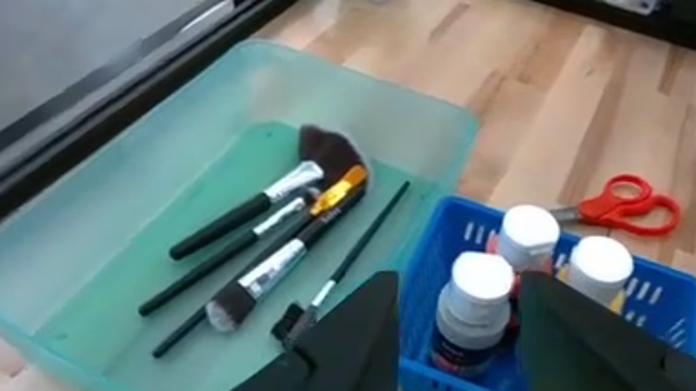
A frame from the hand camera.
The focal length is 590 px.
The spot at pixel 576,368 — depth? [inches] Leave out the unit.
3.0
From where this photo was taken, how far away is the spot at pixel 40,93? [inches] Leave out the unit.
75.3
How far do you reckon the spot at pixel 593,37 is from the spot at pixel 280,264? [inches] Leave out the unit.
16.3
How far is the spot at pixel 466,380 to the spot at pixel 620,351? [inches] Leave out the unit.
9.1
How far apart, point to point, are the spot at pixel 576,368 and the spot at pixel 40,93? [inches] Leave out the unit.
82.9
